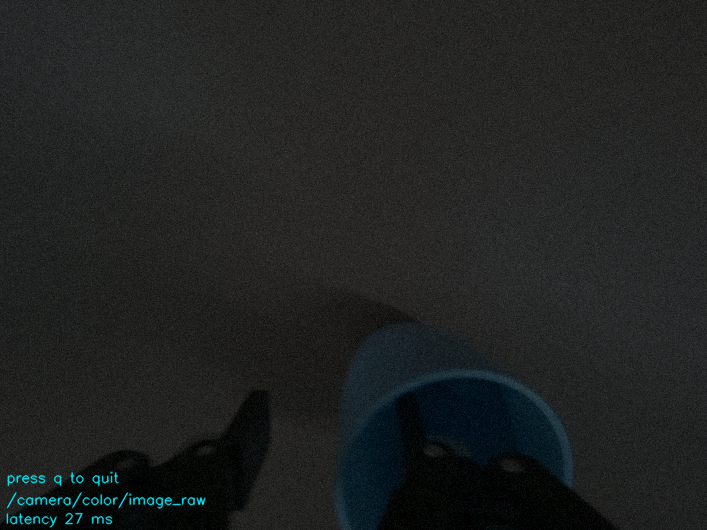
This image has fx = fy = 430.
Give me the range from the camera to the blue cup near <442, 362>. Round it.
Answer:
about 13cm
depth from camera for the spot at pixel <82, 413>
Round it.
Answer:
about 22cm
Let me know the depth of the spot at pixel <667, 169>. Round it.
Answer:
about 22cm
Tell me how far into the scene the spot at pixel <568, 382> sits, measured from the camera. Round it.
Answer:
about 23cm
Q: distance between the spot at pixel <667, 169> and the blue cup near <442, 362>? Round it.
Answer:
about 18cm
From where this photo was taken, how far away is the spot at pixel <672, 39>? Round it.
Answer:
about 21cm
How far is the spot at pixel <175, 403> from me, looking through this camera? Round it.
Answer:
about 22cm
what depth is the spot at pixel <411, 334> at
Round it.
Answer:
about 19cm
